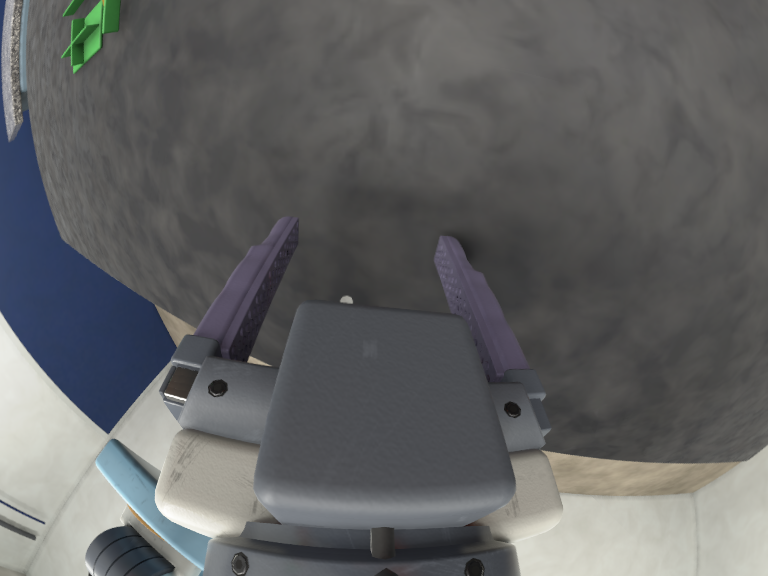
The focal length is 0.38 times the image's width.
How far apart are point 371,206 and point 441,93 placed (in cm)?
7.8

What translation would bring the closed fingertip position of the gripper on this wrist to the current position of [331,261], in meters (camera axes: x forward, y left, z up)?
(0.043, 0.029, -0.009)

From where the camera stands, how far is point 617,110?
0.093 meters

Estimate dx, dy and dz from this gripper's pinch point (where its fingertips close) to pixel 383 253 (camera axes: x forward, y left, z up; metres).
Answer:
(0.024, -0.008, -0.006)

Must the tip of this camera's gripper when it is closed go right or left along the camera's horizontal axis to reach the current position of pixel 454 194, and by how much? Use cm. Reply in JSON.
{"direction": "right", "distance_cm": 4.7}

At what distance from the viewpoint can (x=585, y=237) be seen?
0.137m

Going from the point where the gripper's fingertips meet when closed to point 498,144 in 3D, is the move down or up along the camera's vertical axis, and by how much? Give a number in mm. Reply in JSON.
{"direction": "up", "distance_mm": 44}

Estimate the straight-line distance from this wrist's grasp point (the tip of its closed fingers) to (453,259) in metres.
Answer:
0.051

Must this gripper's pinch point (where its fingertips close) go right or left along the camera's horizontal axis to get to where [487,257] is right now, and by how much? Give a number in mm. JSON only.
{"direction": "right", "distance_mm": 70}

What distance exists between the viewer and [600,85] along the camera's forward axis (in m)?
0.090

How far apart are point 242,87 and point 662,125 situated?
0.818ft

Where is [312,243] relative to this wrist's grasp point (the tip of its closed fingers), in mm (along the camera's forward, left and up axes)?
(39, 42, 4)

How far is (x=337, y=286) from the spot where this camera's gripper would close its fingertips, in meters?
0.067

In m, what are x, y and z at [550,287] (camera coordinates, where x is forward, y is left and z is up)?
(0.163, -0.103, 0.000)

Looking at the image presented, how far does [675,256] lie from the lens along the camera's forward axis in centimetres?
11.6

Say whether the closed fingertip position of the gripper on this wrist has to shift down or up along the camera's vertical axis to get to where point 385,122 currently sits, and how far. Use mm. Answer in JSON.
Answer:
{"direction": "up", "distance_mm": 60}

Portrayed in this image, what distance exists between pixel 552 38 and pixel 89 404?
368.5 cm

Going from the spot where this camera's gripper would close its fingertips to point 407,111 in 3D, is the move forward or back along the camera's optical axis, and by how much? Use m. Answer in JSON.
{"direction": "back", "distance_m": 0.032}

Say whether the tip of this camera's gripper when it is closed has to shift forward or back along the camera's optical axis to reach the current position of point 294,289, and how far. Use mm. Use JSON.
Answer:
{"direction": "forward", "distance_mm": 74}

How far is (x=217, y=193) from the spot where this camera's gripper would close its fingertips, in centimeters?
14.4
